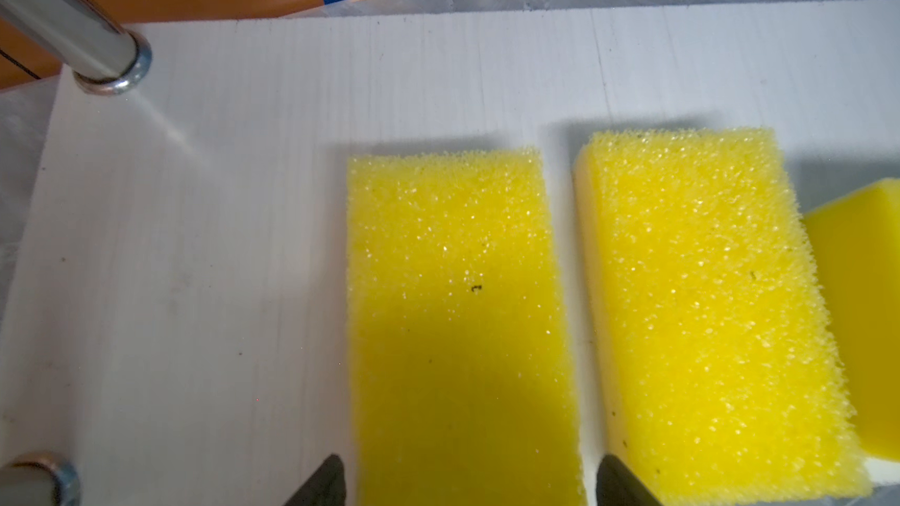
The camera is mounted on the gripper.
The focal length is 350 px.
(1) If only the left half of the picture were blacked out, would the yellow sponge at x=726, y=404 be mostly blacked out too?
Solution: No
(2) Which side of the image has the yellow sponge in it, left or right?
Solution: Right
